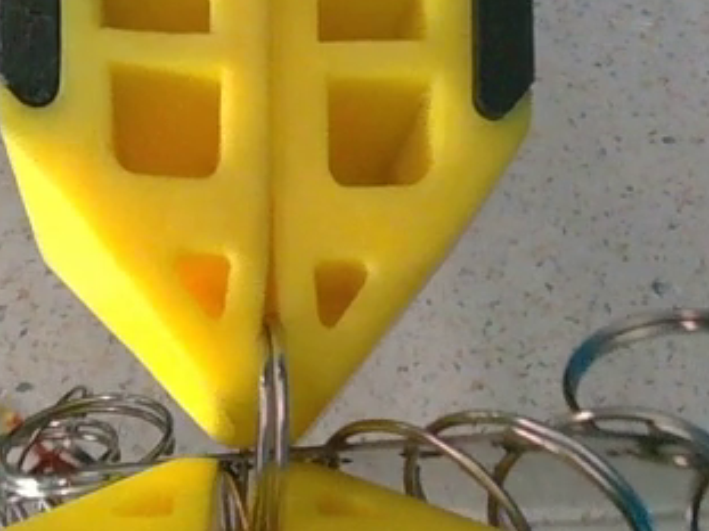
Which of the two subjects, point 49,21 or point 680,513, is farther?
point 680,513

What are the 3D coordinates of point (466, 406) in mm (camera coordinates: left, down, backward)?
(-35, 45, -304)

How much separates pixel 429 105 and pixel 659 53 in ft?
1.064

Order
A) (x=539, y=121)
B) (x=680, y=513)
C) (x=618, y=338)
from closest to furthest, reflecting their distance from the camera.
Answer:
(x=680, y=513) < (x=618, y=338) < (x=539, y=121)

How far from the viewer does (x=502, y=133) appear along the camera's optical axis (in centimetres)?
8.7

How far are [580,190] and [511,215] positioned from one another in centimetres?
3.0

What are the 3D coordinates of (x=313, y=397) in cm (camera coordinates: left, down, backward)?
(0.4, 1.2, -8.3)

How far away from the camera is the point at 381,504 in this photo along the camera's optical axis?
0.269ft

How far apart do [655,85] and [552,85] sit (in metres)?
0.042

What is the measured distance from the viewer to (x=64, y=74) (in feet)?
0.254

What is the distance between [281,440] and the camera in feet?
0.263

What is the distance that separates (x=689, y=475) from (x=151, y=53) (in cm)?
26.1

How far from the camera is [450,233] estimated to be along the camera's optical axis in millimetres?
86

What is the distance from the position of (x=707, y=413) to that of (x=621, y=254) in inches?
2.35

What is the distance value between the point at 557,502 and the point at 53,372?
0.163 meters

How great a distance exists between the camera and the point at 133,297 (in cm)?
8.1

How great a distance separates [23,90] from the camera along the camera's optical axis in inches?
3.02

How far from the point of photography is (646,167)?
0.355 meters

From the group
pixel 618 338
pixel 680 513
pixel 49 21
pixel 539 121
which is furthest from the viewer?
pixel 539 121

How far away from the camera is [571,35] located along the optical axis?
1.239 feet

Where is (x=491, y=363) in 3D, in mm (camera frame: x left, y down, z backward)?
(-44, 32, -312)

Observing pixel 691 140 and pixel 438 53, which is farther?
pixel 691 140

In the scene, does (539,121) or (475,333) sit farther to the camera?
(539,121)
